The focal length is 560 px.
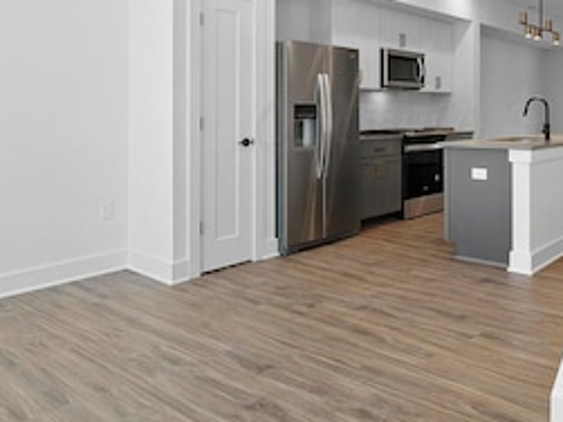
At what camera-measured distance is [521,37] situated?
775 cm

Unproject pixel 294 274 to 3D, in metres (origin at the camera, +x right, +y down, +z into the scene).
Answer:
(0.16, 0.43, 4.30)

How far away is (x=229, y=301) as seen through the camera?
379 centimetres

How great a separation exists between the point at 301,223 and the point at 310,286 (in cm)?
105

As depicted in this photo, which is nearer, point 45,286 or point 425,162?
point 45,286

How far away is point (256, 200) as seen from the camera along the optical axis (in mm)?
4710

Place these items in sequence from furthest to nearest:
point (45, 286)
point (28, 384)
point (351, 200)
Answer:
1. point (351, 200)
2. point (45, 286)
3. point (28, 384)

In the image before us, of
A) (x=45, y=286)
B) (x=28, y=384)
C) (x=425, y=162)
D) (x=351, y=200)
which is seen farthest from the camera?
(x=425, y=162)

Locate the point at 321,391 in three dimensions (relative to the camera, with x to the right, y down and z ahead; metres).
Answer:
(0.21, 0.73, 2.53)

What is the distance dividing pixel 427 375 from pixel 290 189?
8.31ft

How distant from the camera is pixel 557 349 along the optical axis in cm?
265

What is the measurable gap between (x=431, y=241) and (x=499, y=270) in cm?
107

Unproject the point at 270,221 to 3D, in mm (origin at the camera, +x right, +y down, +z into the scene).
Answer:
(-29, 46, 4871)

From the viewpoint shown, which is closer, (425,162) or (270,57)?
(270,57)

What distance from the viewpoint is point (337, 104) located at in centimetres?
507

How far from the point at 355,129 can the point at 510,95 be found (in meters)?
4.36

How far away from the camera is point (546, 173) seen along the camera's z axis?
154 inches

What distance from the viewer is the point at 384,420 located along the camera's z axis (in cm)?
224

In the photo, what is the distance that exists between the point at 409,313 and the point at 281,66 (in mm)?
2409

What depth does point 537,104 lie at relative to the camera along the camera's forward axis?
8738 mm

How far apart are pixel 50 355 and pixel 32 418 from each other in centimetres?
64

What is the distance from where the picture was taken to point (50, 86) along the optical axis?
4.26m
